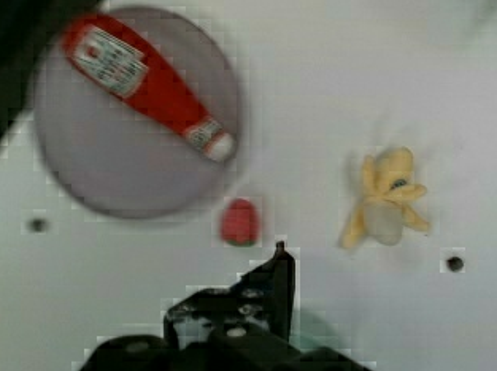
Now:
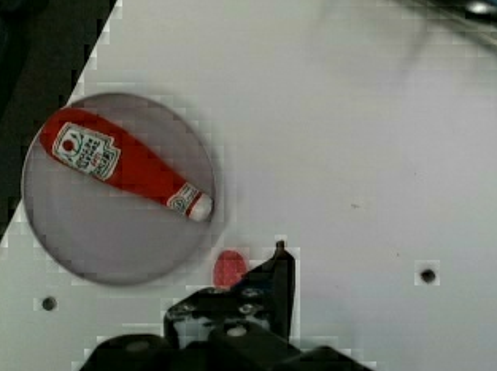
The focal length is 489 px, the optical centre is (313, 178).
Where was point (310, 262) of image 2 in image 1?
hidden
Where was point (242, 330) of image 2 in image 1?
on the gripper
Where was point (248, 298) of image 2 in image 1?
on the gripper
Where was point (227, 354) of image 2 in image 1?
on the gripper
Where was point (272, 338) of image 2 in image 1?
on the gripper
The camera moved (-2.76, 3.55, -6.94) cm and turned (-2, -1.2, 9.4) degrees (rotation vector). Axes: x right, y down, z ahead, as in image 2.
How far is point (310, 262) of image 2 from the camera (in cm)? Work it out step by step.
Same point in image 1: hidden, so can't triangulate
Estimated depth ~ 48.0 cm
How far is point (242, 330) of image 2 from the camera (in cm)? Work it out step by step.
Same point in image 1: it moves with the camera, so can't triangulate
Estimated depth ~ 10.2 cm
